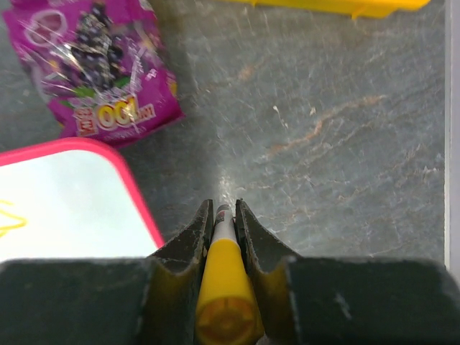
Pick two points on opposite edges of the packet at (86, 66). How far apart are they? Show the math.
Actual size ~ 12.7 cm
Edge pixels: (33, 83), (161, 43)
Apparent size = sqrt((161 - 33)**2 + (83 - 43)**2) = 134 px
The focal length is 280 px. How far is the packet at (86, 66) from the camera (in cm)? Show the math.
Depth = focal length * actual size / apparent size = 280 * 12.7 / 134 = 26.5 cm
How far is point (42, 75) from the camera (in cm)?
26.3
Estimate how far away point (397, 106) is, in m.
0.367
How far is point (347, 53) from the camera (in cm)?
35.5
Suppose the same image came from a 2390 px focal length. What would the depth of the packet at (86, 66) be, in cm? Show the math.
Depth = focal length * actual size / apparent size = 2390 * 12.7 / 134 = 226.5 cm
